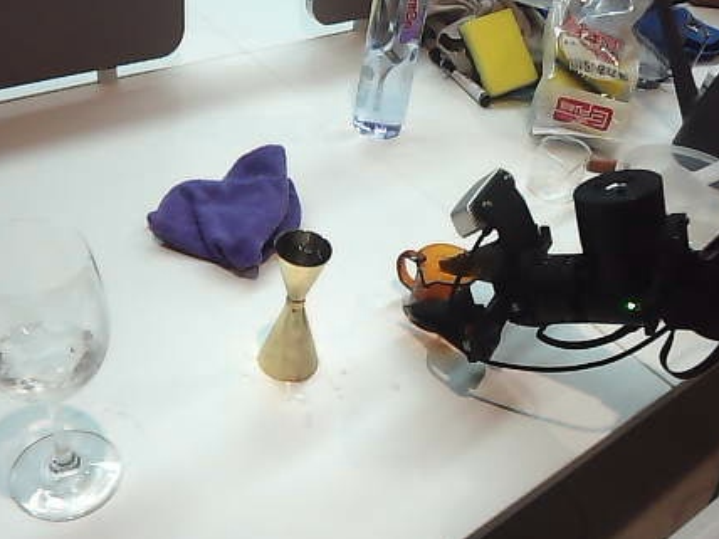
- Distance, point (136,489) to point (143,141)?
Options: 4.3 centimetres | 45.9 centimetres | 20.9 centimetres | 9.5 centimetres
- 45.9 centimetres
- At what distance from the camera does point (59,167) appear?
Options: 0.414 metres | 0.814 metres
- 0.814 metres
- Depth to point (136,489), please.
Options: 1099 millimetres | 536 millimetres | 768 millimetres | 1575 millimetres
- 536 millimetres
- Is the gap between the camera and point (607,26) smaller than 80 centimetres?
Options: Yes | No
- No
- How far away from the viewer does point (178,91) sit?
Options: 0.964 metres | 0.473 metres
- 0.964 metres
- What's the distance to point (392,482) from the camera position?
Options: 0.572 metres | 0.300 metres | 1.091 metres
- 0.572 metres
